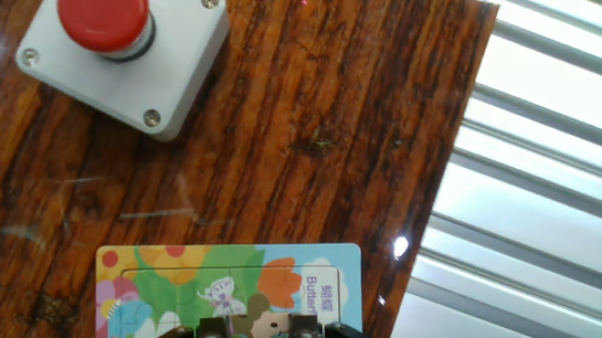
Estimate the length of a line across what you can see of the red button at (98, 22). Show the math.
Physical size ≈ 3.1 cm
Edge pixels: (62, 22), (146, 22)
Size in pixels = 146 − 62 = 84 px
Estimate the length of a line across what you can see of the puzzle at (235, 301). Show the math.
Physical size ≈ 14.8 cm
Edge pixels: (96, 303), (360, 300)
Size in pixels = √((360 − 96)² + (303 − 300)²) = 264 px
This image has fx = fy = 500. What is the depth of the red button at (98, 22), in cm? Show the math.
Depth = focal length × physical size ÷ size in pixels = 500 × 3.1 ÷ 84 = 18.5 cm
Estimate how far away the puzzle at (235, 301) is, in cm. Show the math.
Depth = focal length × physical size ÷ size in pixels = 500 × 14.8 ÷ 264 = 28.0 cm
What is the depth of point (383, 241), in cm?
28.9
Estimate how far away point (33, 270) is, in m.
0.28
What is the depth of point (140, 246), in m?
0.28
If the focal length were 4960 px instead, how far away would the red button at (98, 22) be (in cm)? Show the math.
Depth = focal length × physical size ÷ size in pixels = 4960 × 3.1 ÷ 84 = 183.0 cm
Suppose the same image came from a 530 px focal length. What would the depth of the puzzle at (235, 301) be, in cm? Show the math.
Depth = focal length × physical size ÷ size in pixels = 530 × 14.8 ÷ 264 = 29.7 cm
